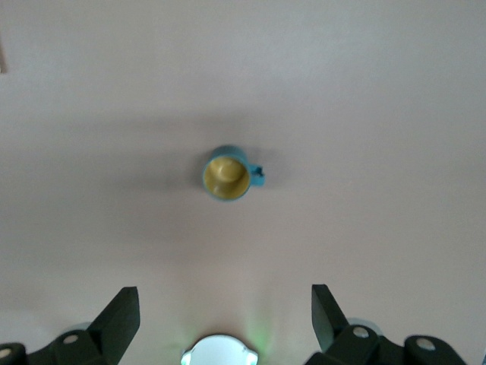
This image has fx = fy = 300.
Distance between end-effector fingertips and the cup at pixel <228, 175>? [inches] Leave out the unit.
16.4

